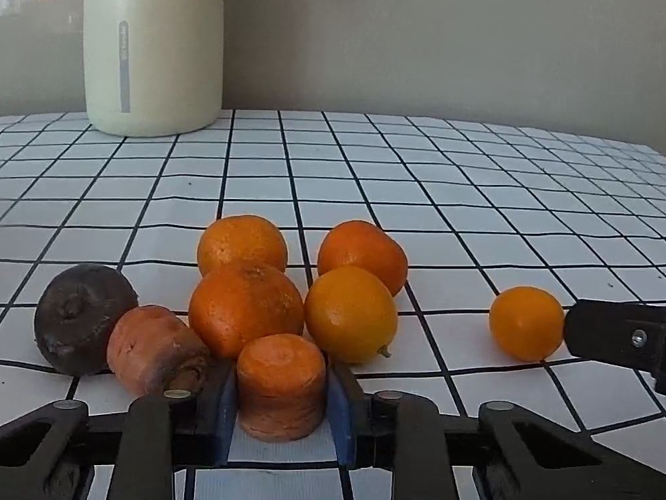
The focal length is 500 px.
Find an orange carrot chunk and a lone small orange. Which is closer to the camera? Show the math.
Orange carrot chunk: pixel (280, 385), depth ≈ 13.6 cm
Lone small orange: pixel (525, 322), depth ≈ 17.9 cm
Depths: 13.6 < 17.9
Closer: orange carrot chunk
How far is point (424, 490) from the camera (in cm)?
6.7
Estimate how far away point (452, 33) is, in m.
0.513
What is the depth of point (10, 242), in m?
0.256
